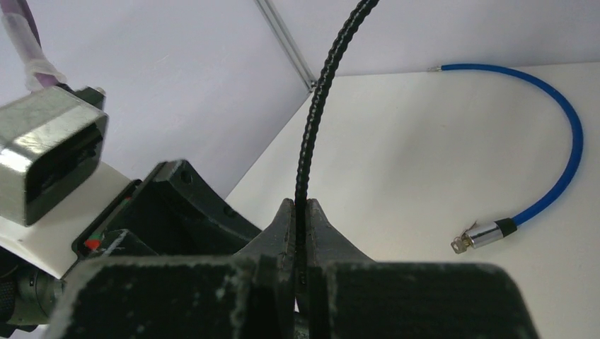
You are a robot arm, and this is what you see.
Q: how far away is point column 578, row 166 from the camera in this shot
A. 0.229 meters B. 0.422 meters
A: B
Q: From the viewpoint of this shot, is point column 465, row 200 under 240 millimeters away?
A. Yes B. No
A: B
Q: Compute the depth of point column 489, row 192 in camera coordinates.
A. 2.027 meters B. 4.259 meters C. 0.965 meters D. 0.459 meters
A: D
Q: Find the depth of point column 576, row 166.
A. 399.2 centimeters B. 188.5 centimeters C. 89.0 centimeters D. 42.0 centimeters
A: D
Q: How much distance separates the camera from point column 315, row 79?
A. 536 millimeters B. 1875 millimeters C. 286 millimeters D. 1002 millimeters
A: D
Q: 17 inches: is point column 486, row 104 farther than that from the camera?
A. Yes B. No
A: A
